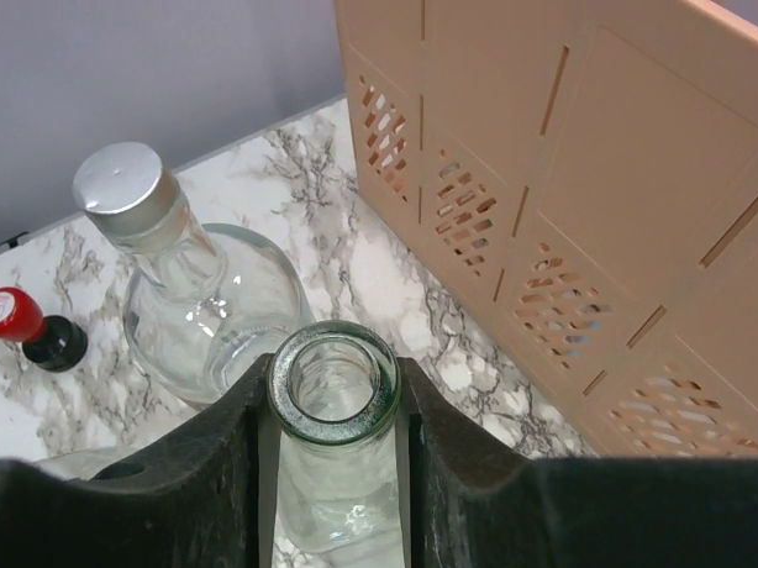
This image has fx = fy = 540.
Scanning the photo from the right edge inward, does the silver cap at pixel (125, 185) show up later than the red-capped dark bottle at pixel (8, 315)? No.
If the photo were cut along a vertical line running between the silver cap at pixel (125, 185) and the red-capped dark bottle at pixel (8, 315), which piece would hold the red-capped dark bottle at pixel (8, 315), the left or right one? Left.
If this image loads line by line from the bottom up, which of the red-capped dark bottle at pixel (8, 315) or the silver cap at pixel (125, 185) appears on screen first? The red-capped dark bottle.
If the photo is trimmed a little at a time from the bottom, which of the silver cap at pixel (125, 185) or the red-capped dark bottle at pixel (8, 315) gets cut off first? The red-capped dark bottle.
